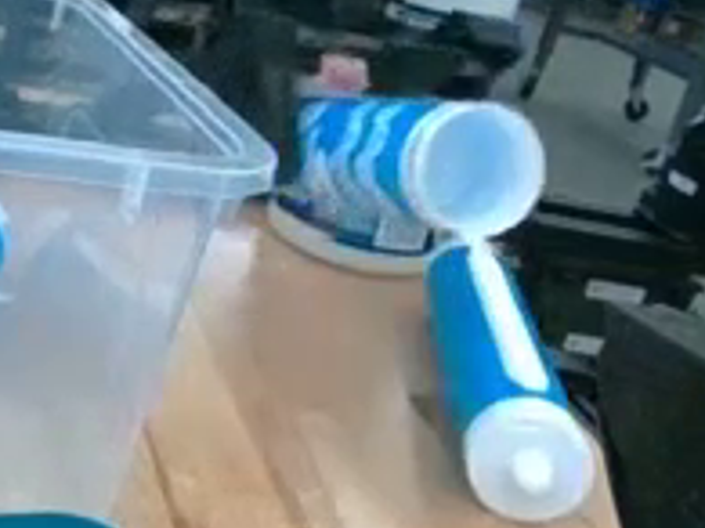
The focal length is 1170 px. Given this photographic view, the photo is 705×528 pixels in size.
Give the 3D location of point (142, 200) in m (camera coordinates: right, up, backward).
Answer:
(-0.057, 0.017, -0.314)

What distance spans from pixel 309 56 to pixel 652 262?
480 mm

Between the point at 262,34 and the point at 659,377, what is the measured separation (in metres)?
0.453

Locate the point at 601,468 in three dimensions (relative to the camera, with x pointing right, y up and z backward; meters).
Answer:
(0.110, -0.093, -0.603)

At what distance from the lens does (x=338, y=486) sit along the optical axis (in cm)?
50.9

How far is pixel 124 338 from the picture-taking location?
0.330 m

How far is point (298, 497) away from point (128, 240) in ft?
0.660

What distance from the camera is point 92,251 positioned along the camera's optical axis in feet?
1.036

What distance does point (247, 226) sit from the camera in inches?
30.56

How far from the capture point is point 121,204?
0.311 metres

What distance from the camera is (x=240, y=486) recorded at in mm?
483

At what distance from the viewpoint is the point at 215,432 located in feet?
1.700

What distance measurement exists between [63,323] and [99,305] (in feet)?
0.037

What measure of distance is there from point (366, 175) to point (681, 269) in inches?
19.06

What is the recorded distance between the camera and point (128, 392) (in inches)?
13.21

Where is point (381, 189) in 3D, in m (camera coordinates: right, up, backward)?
(0.010, 0.034, -0.545)

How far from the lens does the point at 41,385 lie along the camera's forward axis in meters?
0.324
